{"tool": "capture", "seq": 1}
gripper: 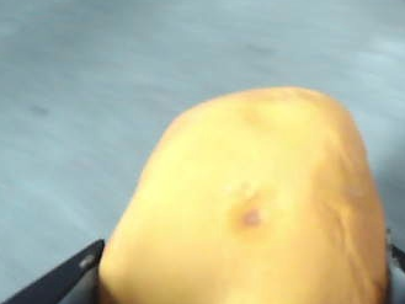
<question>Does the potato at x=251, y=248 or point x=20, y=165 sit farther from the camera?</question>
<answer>The more distant is point x=20, y=165.</answer>
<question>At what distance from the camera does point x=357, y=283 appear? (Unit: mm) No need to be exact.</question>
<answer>101 mm or so.</answer>
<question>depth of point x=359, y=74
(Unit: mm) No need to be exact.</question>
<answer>It's roughly 276 mm from the lens.</answer>
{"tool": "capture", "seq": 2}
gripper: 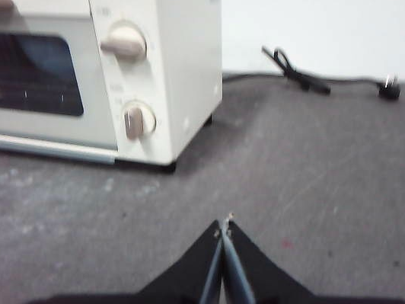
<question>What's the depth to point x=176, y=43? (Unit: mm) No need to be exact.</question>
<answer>Roughly 345 mm from the viewpoint.</answer>
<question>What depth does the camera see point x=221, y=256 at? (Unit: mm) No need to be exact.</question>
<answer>Estimated at 112 mm.</answer>
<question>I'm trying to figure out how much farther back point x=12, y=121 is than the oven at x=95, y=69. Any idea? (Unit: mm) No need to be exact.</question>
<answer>The gap is 72 mm.</answer>
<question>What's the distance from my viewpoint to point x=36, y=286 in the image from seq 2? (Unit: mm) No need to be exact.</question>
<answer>I'd estimate 271 mm.</answer>
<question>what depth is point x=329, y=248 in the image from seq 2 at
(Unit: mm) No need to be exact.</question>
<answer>Approximately 294 mm.</answer>
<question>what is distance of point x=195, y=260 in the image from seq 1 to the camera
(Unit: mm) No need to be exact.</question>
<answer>Approximately 100 mm.</answer>
